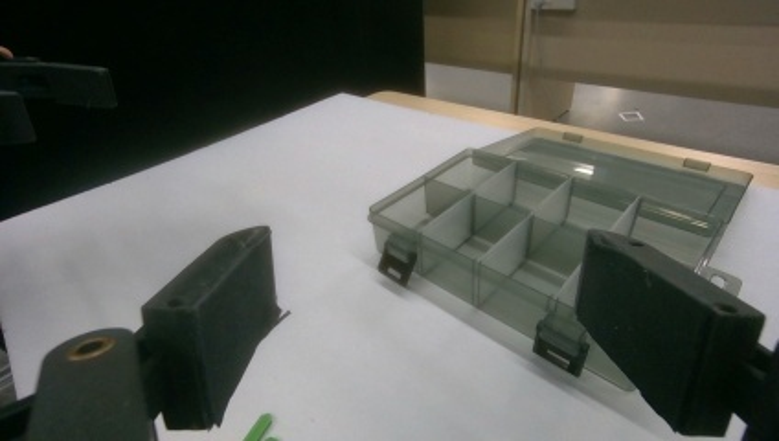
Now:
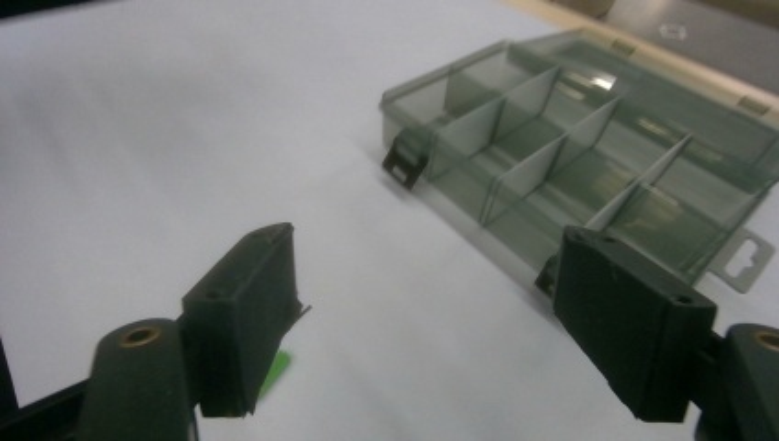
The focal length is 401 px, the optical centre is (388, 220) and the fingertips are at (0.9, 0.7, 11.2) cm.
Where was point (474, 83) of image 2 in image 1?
[448, 187]
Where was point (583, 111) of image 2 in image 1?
[548, 193]
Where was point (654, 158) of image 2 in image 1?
[614, 221]
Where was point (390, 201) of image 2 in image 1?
[389, 298]
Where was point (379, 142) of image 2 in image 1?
[373, 249]
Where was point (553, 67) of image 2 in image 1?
[512, 162]
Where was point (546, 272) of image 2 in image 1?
[540, 337]
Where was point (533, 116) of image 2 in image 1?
[506, 205]
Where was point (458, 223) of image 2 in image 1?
[454, 308]
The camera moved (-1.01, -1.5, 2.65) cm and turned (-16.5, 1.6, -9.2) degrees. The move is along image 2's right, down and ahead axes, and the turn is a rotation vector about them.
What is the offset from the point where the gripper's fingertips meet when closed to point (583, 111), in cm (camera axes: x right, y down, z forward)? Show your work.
In image 1: (548, 193)
Lens distortion: small
Without the rotation = (548, 193) rotated by (16.5, -1.6, 9.2) degrees = (555, 100)
Parallax in x = 555 − 583 = -28 px
Pixels from centre = 555 − 388 = 167 px
Depth = (focal length × move right − pixels from centre × move ahead) ÷ parallax = (401 × (-1.01) − 167 × 2.65) ÷ (-28) = (-405.01 − 442.55) ÷ (-28) = -847.56 ÷ (-28) = 30.3 cm
Right of the camera = (x − centre x) × depth ÷ focal length = (583 − 388) × 30.3 ÷ 401 = 14.7 cm
Down from the camera = (y − centre y) × depth ÷ focal length = (111 − 220) × 30.3 ÷ 401 = -8.2 cm
From the fingertips = (right, down, depth) − fingertips = (14.7, -8.2, 30.3) − (0.9, 0.7, 11.2) = (13.8, -8.9, 19.1) cm
If I closed now, would that point be between the fingertips? no
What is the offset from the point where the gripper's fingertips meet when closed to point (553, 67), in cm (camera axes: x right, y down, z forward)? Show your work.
In image 1: (512, 162)
Lens distortion: small
Without the rotation = (512, 162) rotated by (16.5, -1.6, 9.2) degrees = (527, 59)
Parallax in x = 527 − 553 = -26 px
Pixels from centre = 527 − 388 = 139 px
Depth = (focal length × move right − pixels from centre × move ahead) ÷ parallax = (401 × (-1.01) − 139 × 2.65) ÷ (-26) = (-405.01 − 368.35) ÷ (-26) = -773.36 ÷ (-26) = 29.7 cm
Right of the camera ≈ 12.3 cm
Down from the camera ≈ -11.5 cm
From the fingertips = (right, down, depth) − fingertips = (12.3, -11.5, 29.7) − (0.9, 0.7, 11.2) = (11.4, -12.2, 18.5) cm
If I closed now, would that point be between the fingertips? no
